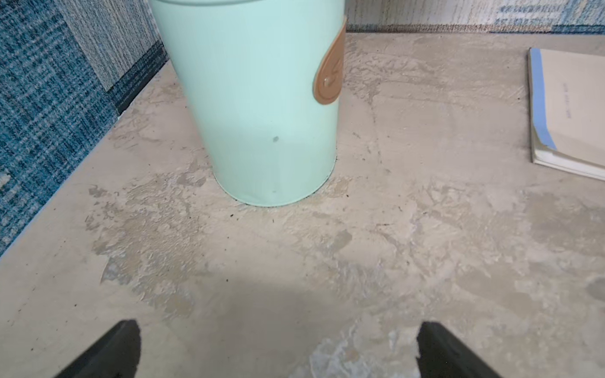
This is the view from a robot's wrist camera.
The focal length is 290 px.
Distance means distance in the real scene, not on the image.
What's the straight distance from the spot at [509, 46] over to the spot at [283, 270]? Reply in plain English.
Answer:
I get 33.7 cm.
What's the length of the vector from the spot at [168, 360] to the spot at [132, 45]? Reply in plain English.
Answer:
Straight line: 38.8 cm.
Give me the range from the camera to the spot at [132, 45]. Reply in plain English.
Answer:
37.8 cm.
Camera distance of the spot at [273, 45]? Reply in plain English.
Answer:
Looks like 13.0 cm.
